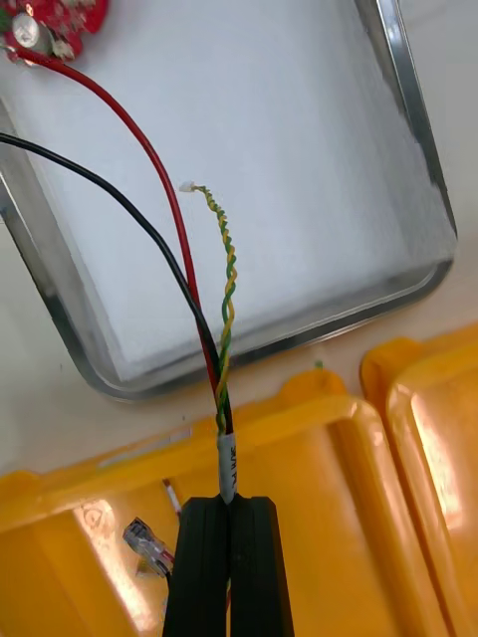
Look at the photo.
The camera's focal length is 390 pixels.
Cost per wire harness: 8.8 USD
Estimate how far from the lens the metal tray seen at (412, 109) is. Answer in cm. 22.7 centimeters
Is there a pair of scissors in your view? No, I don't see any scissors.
Estimate the depth separation of the spot at pixel (279, 314) relative to the spot at pixel (445, 214). Answer in cm. 4.3 centimeters
quick q: the spot at pixel (419, 550) under 11 centimeters from the cam? (yes/no) No
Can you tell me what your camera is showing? My black gripper is holding a bundle of red, black and twisted green-yellow wires above yellow-orange bins and a metal tray with a white lining, with part of a red circuit board at the top left.
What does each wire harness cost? 8.8 USD
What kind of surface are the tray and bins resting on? A pale, off-white surface
